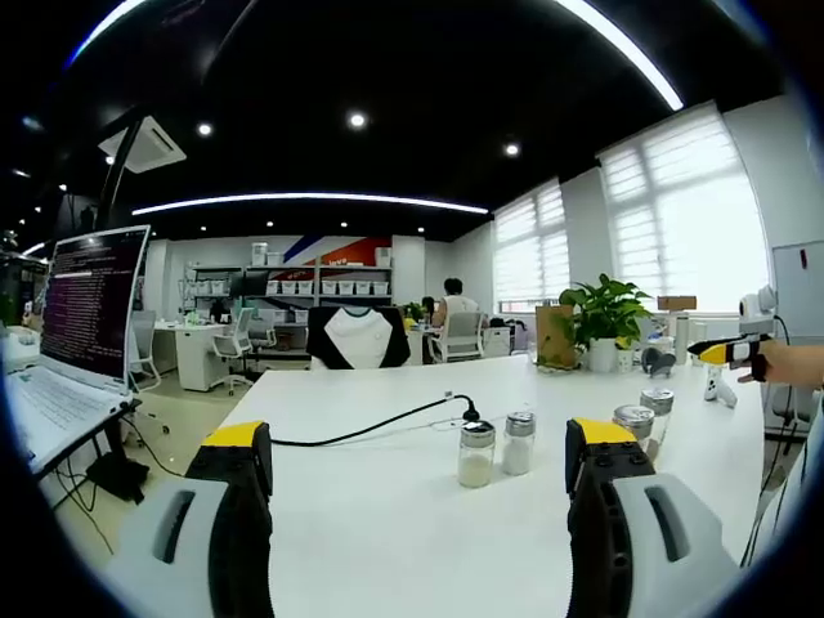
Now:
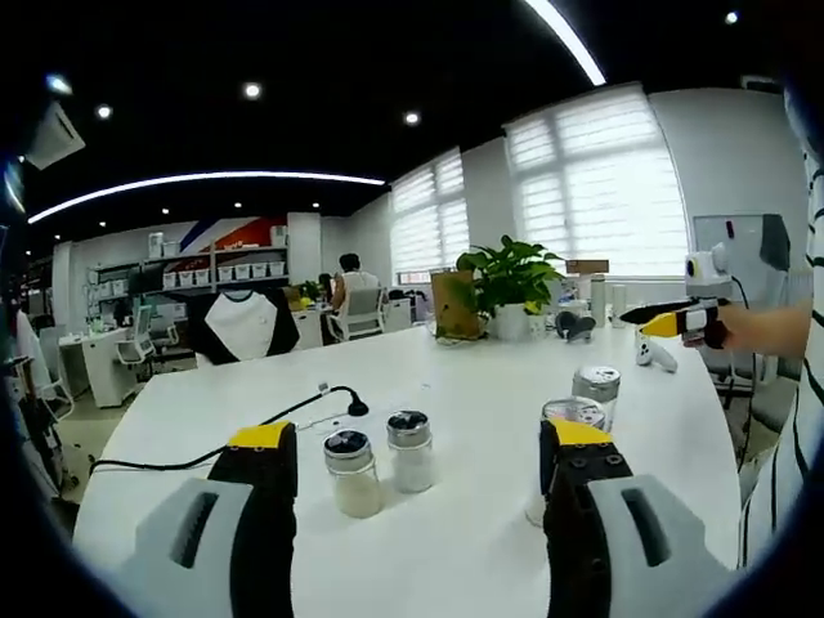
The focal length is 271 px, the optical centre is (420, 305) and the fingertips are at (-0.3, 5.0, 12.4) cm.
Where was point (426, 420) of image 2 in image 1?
[535, 419]
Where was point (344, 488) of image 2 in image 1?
[466, 462]
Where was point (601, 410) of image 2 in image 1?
[645, 414]
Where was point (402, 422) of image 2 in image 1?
[518, 418]
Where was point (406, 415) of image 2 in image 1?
[521, 414]
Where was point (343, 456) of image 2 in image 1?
[475, 435]
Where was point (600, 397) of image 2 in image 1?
[656, 410]
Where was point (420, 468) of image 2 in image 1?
[523, 455]
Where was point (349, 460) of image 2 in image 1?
[479, 438]
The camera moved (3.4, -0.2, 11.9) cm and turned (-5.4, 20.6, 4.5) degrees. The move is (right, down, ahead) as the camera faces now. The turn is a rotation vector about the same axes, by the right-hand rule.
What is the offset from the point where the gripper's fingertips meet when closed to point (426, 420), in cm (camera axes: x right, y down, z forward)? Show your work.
Match in image 1: (535, 419)
Lens distortion: too large to triangulate
Estimated depth: about 25.9 cm
Right of the camera: about 0.6 cm
Down from the camera: about 11.7 cm
Offset = (right, down, depth) - fingertips = (0.6, 11.7, 25.9) - (-0.3, 5.0, 12.4) = (0.9, 6.7, 13.5) cm
Would the fingertips close on that exact spot? no
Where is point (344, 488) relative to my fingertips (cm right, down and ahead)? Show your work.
Match in image 1: (466, 462)
Lens distortion: too large to triangulate
Estimated depth: about 20.3 cm
Right of the camera: about -7.1 cm
Down from the camera: about 17.0 cm
Offset = (right, down, depth) - fingertips = (-7.1, 17.0, 20.3) - (-0.3, 5.0, 12.4) = (-6.8, 12.0, 7.9) cm
Would the fingertips close on that exact spot? no
